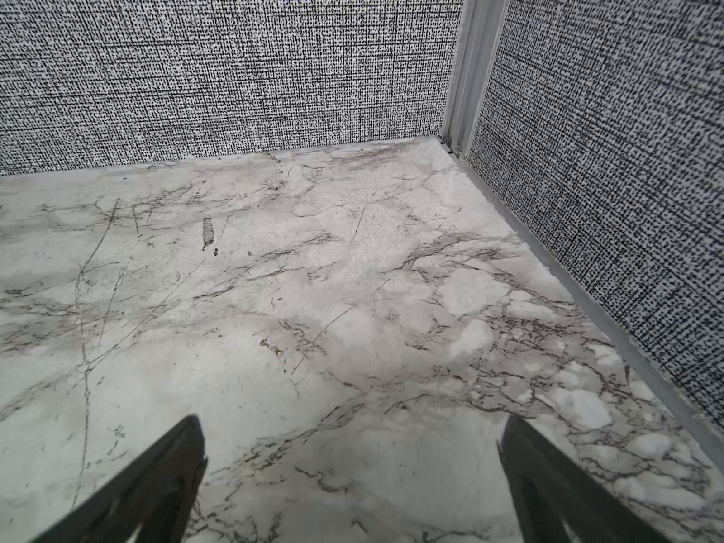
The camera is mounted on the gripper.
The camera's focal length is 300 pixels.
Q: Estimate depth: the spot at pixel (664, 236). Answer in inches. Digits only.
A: 9.9
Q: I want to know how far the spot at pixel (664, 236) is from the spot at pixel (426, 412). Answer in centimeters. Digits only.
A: 24.1
